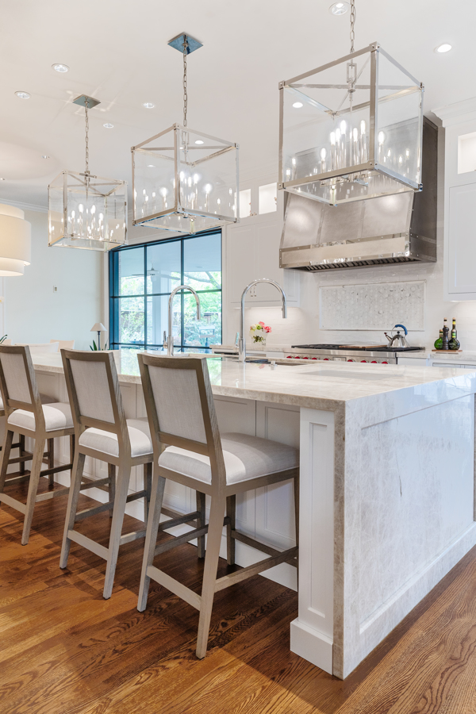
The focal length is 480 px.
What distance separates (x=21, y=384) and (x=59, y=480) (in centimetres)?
106

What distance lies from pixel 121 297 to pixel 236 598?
7.04 m

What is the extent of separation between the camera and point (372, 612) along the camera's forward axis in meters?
1.63

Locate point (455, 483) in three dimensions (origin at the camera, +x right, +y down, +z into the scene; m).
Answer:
(1.00, 0.58, 2.23)

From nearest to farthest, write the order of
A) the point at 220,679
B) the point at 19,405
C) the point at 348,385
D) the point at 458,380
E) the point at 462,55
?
the point at 220,679, the point at 348,385, the point at 458,380, the point at 19,405, the point at 462,55

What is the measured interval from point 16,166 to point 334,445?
574 cm

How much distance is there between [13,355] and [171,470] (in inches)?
52.2

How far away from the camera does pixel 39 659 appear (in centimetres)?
158

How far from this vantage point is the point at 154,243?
7.78 meters

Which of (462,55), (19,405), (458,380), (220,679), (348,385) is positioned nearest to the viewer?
(220,679)

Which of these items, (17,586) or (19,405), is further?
(19,405)

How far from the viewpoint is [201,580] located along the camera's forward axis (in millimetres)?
2080

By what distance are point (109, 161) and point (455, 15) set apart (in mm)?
3867

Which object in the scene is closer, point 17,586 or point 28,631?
point 28,631

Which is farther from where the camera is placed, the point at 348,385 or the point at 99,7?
the point at 99,7

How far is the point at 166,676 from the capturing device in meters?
1.50

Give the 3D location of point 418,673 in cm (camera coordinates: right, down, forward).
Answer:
(57, 100, 153)

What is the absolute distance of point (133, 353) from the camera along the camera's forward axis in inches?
148

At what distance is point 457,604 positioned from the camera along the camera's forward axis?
192cm

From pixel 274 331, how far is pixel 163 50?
3416 millimetres

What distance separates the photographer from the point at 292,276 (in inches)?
217

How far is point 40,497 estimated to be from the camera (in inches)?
102

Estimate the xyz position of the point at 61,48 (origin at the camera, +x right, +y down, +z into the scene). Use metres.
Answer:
(-1.18, -2.07, 3.25)
